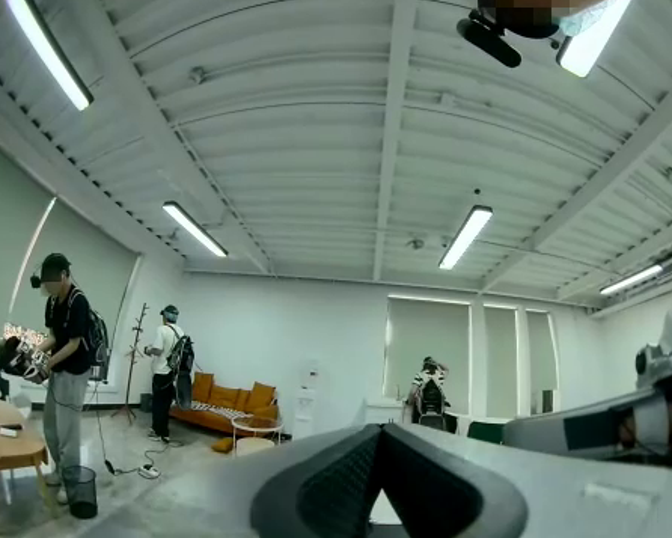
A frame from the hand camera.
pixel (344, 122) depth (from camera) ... 151.5 centimeters.
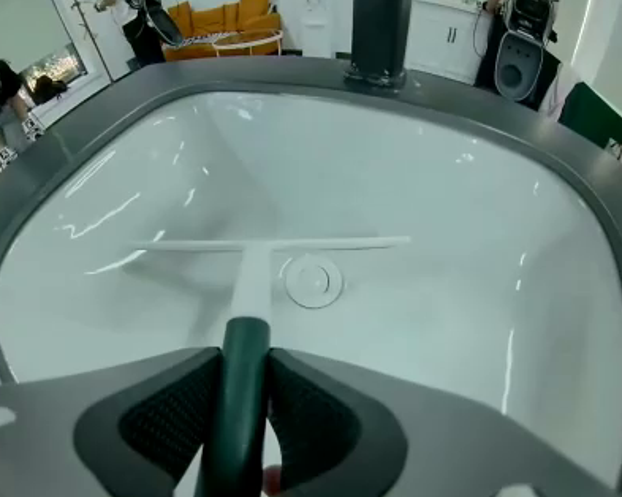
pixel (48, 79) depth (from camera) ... 130.2 centimeters.
